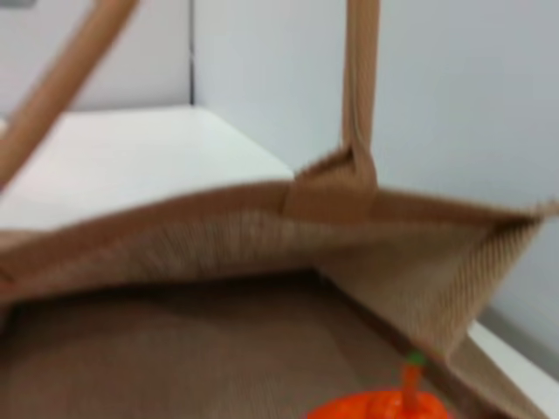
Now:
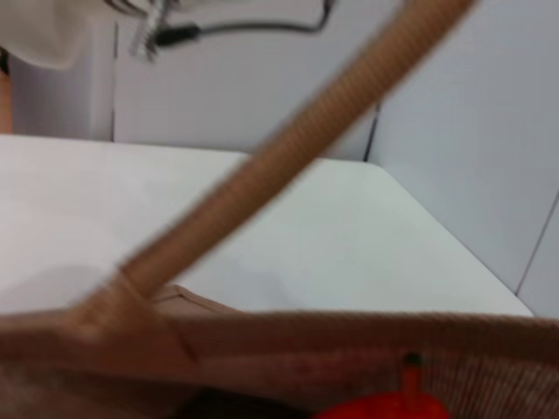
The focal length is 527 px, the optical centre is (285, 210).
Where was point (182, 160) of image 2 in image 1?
out of view
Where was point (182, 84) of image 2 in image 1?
out of view
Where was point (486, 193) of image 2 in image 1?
[295, 109]
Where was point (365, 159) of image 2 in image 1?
[191, 103]
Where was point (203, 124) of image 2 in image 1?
[6, 91]
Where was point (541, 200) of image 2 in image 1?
[336, 103]
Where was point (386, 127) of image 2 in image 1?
[203, 69]
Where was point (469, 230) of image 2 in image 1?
[289, 148]
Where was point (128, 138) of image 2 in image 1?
out of view
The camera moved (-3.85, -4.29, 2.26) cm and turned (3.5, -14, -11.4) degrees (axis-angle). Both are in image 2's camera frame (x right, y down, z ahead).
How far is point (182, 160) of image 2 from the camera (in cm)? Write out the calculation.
In image 1: out of view, so can't triangulate
Depth by eye ≈ 73.7 cm
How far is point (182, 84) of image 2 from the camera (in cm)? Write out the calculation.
In image 1: out of view, so can't triangulate
Depth by eye ≈ 75.0 cm
